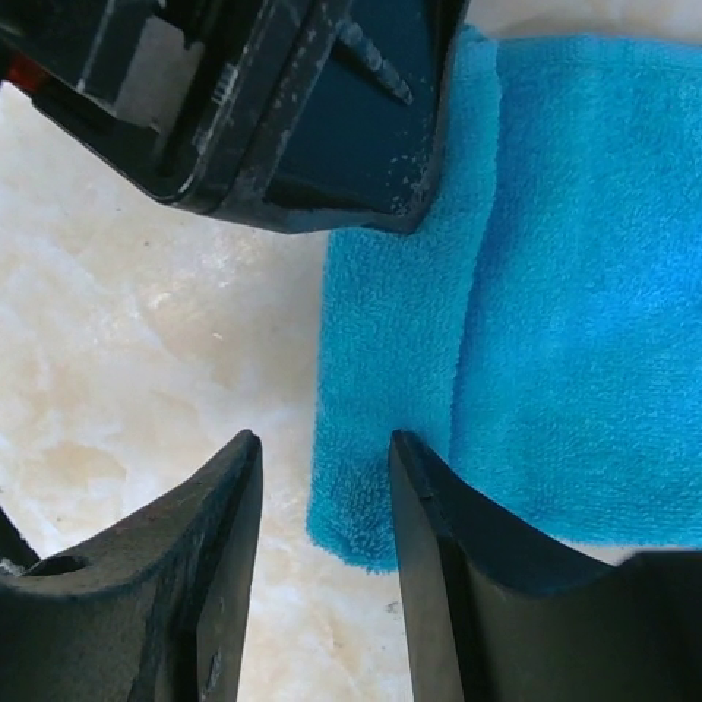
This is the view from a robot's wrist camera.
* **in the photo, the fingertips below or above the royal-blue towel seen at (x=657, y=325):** below
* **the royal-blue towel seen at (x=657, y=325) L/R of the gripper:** right
